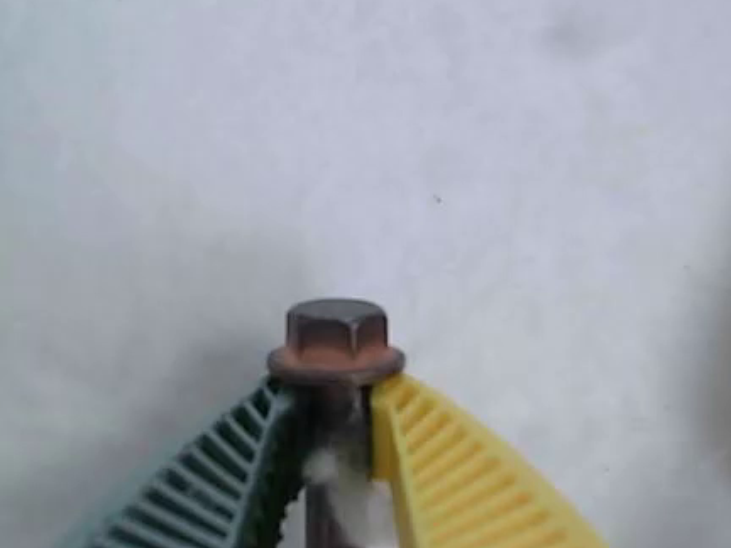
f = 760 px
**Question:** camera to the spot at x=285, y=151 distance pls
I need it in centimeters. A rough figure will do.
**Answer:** 17

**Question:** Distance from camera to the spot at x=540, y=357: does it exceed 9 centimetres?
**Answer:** yes

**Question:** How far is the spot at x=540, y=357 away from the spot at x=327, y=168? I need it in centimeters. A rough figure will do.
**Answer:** 6

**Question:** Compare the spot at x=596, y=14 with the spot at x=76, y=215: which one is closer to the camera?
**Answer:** spot at x=76, y=215

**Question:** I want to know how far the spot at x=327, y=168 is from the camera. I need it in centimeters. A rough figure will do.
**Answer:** 17

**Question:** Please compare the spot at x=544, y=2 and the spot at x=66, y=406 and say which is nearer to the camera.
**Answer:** spot at x=66, y=406

